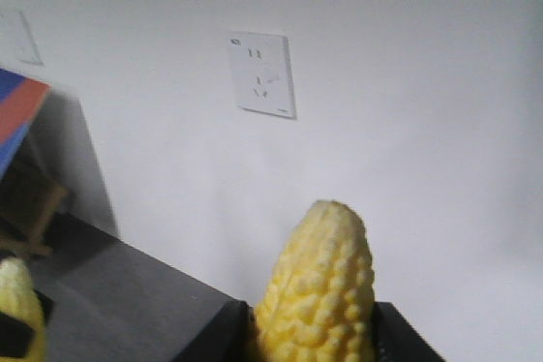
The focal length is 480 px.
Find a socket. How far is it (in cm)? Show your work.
Location: (262, 73)
Endpoints: (256, 33), (266, 114)
Span in pixels = √((266 - 256)² + (114 - 33)²) = 82 px
Actual span ≈ 9.2 cm
Distance = focal length · actual span / span in pixels = 480 · 9.2 / 82 = 53.9 cm
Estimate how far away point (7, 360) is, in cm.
33.7
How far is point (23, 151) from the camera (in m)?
1.112
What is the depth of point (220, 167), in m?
0.693
